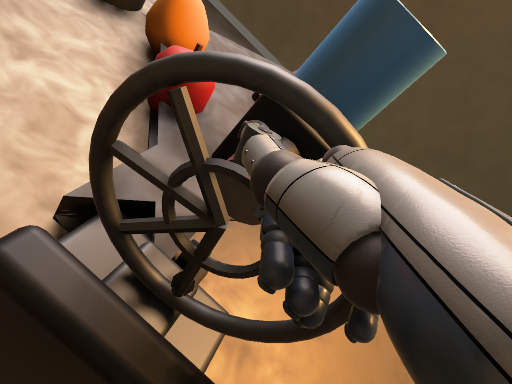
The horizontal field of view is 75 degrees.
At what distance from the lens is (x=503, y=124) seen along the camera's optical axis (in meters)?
3.272

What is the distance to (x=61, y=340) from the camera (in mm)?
92

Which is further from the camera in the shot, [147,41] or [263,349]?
[147,41]

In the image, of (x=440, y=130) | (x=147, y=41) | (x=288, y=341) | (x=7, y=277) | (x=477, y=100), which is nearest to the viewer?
(x=7, y=277)

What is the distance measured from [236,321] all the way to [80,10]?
56.7 cm

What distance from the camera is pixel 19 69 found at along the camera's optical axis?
0.401 meters

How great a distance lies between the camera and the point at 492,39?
301.3 cm

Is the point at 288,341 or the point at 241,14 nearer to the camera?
the point at 288,341

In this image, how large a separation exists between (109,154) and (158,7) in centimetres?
43.7

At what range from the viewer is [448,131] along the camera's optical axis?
136.69 inches

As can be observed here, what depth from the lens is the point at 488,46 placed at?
304.5 centimetres

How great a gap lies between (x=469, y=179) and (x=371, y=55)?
12.934ft

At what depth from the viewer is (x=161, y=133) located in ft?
1.420

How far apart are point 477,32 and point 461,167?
1.330 m

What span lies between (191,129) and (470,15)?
3763mm

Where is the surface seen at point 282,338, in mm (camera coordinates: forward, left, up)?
(244, -20, -108)

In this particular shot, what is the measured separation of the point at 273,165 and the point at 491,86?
12.886 feet

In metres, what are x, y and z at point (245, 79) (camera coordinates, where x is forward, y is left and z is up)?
(0.167, 0.005, 0.057)

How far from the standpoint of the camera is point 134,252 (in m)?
0.270

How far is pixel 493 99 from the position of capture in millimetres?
3210

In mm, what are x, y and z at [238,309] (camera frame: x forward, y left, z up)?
(393, 21, -139)

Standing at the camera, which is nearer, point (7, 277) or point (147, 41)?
point (7, 277)

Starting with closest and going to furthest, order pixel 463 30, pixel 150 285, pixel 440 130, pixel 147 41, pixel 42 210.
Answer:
pixel 150 285 < pixel 42 210 < pixel 147 41 < pixel 463 30 < pixel 440 130
